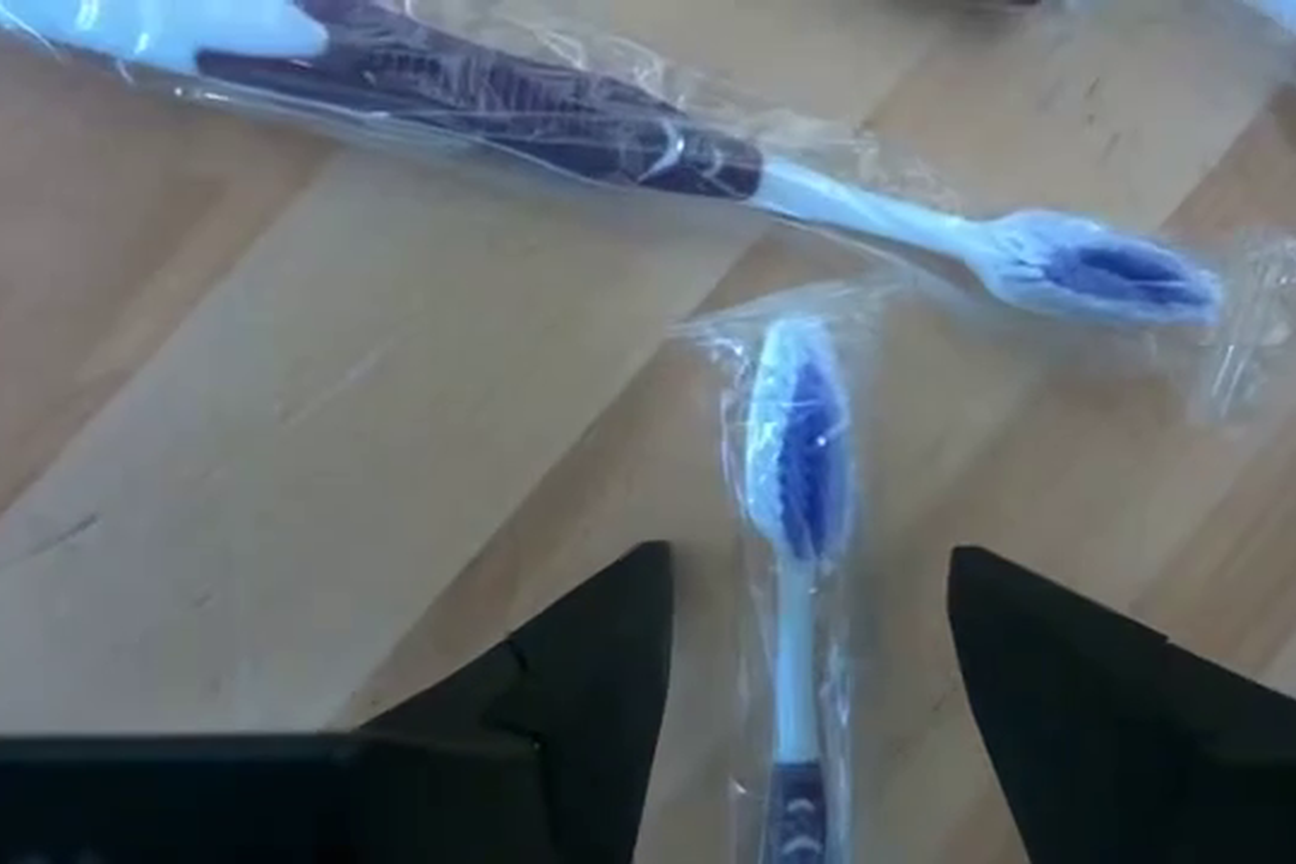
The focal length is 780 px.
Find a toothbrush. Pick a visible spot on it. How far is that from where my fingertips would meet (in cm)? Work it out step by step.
Where the fingertips would meet: at (813, 575), depth ≈ 11.0 cm
Toothbrush: at (337, 58), depth ≈ 8.2 cm
Ahead = object depth - fingertip depth = 8.2 - 11.0 = -2.8 cm
Right of the fingertips ≈ -5.3 cm
Down from the fingertips ≈ -6.0 cm
Straight-line distance = sqrt(ahead^2 + right^2 + down^2) = sqrt((-2.8)^2 + (-5.3)^2 + (-6.0)^2) = 8.5 cm
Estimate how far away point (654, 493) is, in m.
0.10
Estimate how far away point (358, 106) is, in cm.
8.5
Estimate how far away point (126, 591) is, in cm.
8.9
